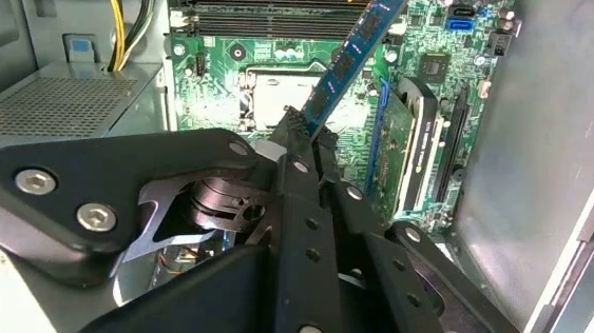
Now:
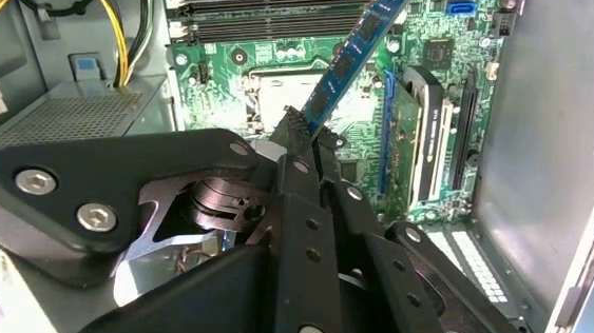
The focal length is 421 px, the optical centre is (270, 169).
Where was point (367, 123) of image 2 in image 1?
[359, 130]
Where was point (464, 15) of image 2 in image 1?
[462, 32]
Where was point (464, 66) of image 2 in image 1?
[458, 82]
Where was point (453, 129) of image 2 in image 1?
[441, 142]
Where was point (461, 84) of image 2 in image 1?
[453, 100]
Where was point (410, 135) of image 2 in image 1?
[402, 145]
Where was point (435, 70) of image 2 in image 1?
[429, 83]
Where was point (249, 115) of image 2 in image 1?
[242, 111]
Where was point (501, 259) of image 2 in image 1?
[477, 273]
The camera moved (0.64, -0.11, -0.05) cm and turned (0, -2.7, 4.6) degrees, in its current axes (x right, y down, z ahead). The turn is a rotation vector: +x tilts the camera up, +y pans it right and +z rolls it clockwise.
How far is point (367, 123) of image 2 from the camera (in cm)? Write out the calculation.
Same point in image 1: (359, 130)
Lens distortion: small
Without the rotation = (359, 130) rotated by (0, 2.7, -4.6) degrees = (376, 122)
Parallax in x = 376 − 367 = 9 px, too small to triangulate
Estimated depth ≈ 33.7 cm
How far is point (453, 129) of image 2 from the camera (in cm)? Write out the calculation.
Same point in image 1: (441, 142)
Lens distortion: small
Without the rotation = (441, 142) rotated by (0, 2.7, -4.6) degrees = (462, 127)
Parallax in x = 462 − 453 = 9 px, too small to triangulate
Estimated depth ≈ 32.5 cm
